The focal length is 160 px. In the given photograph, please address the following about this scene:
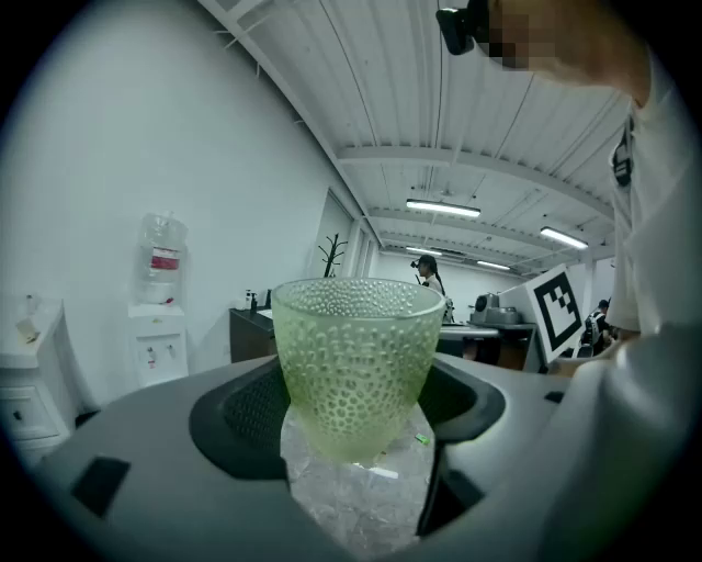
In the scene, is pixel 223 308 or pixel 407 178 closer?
pixel 223 308

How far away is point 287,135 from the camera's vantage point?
1.271 metres

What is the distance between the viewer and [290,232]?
1693 millimetres

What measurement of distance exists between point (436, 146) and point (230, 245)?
227.2 cm

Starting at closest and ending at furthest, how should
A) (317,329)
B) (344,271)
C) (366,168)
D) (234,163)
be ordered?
(317,329) → (234,163) → (366,168) → (344,271)

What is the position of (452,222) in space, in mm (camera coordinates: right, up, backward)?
(2029, 1156, -2946)

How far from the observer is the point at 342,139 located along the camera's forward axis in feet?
5.576

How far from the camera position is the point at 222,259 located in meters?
1.049

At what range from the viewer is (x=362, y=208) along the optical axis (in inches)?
126.94

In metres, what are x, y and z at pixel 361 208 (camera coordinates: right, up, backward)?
(0.196, 1.466, -3.229)

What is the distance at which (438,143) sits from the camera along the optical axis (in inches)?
54.57

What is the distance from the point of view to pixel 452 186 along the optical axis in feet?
6.732

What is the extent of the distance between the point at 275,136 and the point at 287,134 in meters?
0.180

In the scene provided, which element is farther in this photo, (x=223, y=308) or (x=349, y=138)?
(x=349, y=138)

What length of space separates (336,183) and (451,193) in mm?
1649

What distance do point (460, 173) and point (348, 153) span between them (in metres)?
1.499

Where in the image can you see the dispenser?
[159, 341]

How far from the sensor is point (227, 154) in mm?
844

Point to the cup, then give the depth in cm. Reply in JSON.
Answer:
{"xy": [353, 362], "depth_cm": 5.0}
